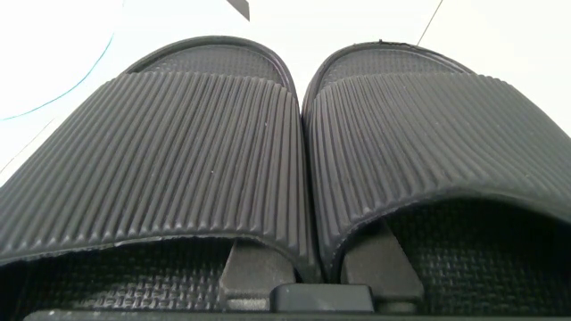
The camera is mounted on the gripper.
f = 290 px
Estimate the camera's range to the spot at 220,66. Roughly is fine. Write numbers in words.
sixteen centimetres
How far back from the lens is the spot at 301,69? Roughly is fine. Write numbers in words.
twenty-nine centimetres
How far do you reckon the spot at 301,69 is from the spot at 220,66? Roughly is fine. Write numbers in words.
fourteen centimetres
